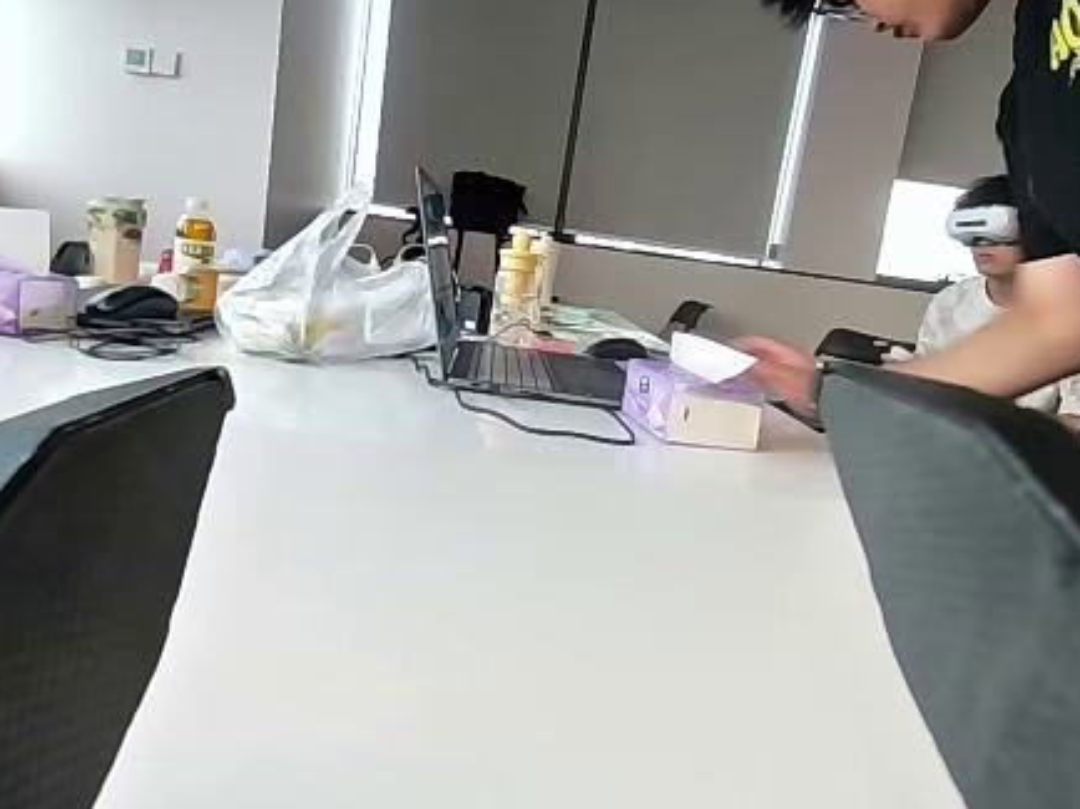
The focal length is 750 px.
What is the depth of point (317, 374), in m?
0.810
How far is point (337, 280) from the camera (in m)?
0.901
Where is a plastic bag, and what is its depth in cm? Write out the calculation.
Location: (312, 304)
Endpoints: (283, 247), (371, 355)
Size in the image = √((371 - 283)² + (355 - 247)²) = 139 px
Actual size ≈ 16.3 cm
Depth = focal length · actual size / size in the image = 750 · 16.3 / 139 = 87.9 cm
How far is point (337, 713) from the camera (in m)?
0.271
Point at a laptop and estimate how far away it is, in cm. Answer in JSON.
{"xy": [481, 367], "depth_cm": 91.7}
